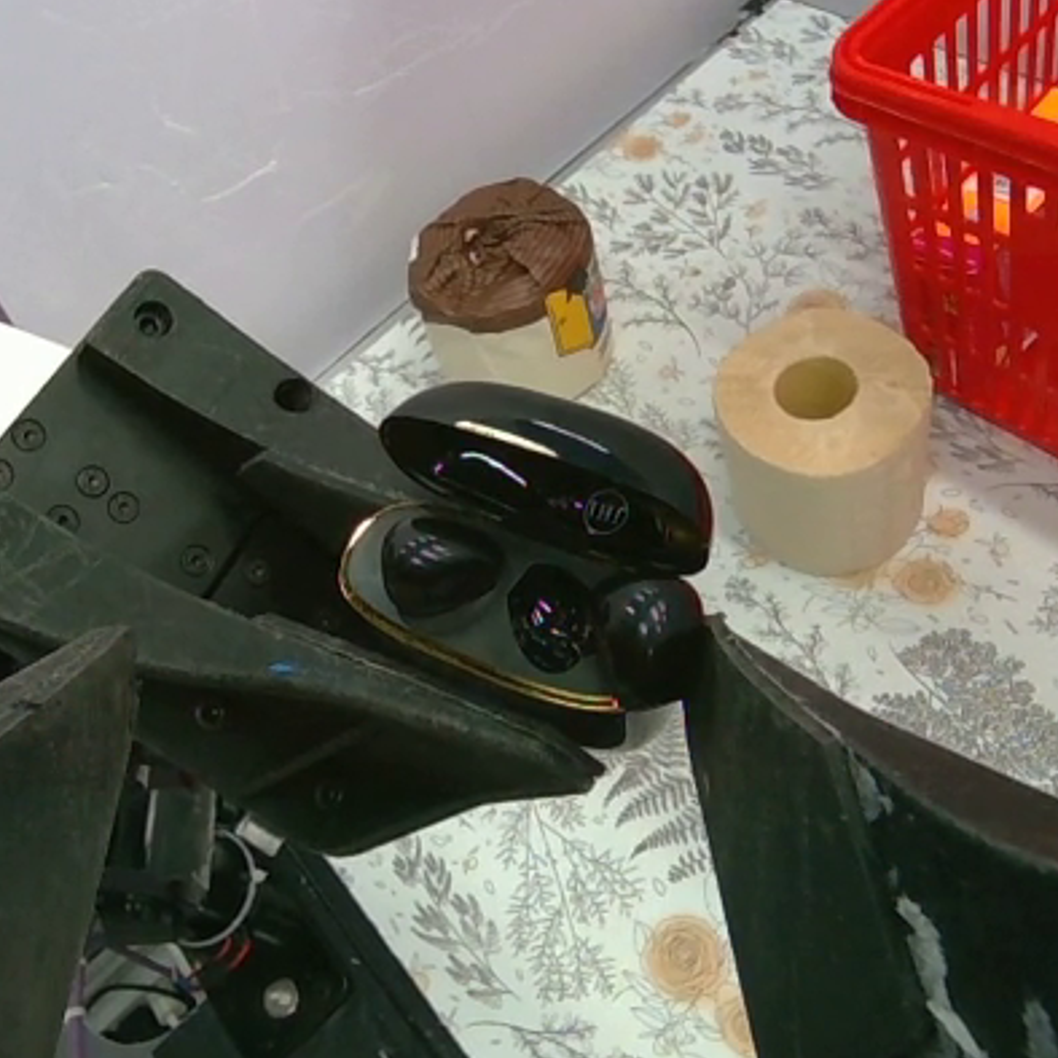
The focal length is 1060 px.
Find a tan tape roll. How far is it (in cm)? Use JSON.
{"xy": [825, 396], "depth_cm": 54.9}
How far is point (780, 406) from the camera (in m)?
0.546
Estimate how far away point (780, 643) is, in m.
0.583
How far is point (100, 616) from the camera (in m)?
0.184
